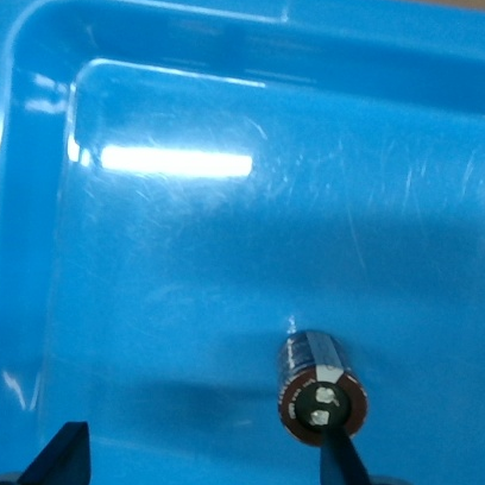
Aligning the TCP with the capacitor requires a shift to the right.
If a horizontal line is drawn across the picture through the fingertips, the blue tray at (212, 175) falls above it.
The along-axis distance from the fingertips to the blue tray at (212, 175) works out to 1.3 inches.
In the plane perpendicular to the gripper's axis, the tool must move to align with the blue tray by 0.1 inches right and 4.1 inches up.
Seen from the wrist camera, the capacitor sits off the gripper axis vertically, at 0.9 inches up.
